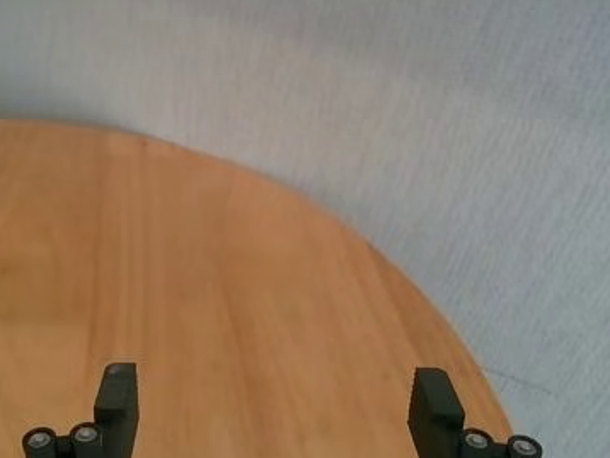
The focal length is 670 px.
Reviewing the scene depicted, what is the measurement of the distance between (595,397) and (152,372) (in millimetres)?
388

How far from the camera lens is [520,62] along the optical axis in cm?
46.2

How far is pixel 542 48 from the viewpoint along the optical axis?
453mm

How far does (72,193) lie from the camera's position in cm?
48.2

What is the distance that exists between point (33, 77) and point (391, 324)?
15.23 inches

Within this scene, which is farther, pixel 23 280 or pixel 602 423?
pixel 602 423

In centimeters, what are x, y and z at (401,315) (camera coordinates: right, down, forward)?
(6.1, 5.6, 44.6)

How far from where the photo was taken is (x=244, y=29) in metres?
0.503

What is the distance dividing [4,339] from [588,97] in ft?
1.300

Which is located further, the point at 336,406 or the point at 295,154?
the point at 295,154

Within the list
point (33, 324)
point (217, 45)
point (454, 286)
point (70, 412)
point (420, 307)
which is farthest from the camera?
point (454, 286)

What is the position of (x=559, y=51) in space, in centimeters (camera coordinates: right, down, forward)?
(16.4, -11.5, 45.2)

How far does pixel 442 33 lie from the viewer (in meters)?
0.466

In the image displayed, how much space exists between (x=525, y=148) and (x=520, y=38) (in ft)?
0.261

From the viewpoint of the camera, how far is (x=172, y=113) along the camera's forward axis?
55.9 cm

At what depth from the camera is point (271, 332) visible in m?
0.408

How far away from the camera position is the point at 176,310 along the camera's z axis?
1.335ft

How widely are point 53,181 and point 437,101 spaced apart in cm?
28.8

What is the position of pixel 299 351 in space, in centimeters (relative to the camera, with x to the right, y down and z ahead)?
(-0.4, 7.2, 40.1)

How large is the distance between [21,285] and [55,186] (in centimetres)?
11.3

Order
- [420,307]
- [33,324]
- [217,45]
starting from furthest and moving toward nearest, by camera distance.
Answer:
[217,45], [420,307], [33,324]

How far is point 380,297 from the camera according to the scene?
0.458m

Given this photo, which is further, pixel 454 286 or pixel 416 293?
pixel 454 286
